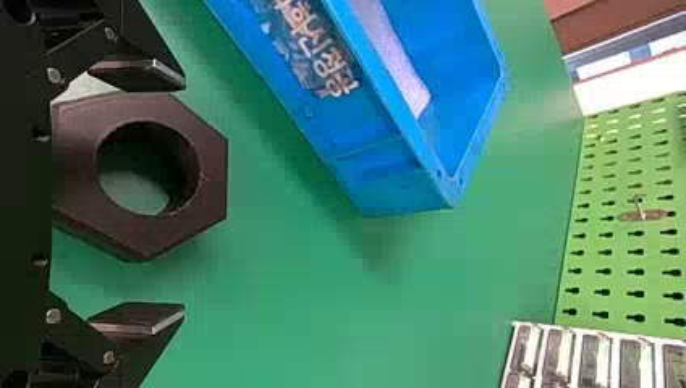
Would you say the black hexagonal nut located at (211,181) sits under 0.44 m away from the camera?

Yes

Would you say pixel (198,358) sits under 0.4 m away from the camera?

Yes

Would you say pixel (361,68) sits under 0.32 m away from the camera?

Yes

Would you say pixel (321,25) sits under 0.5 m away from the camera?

Yes

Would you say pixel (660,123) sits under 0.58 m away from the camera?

No

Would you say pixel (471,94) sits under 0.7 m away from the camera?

Yes

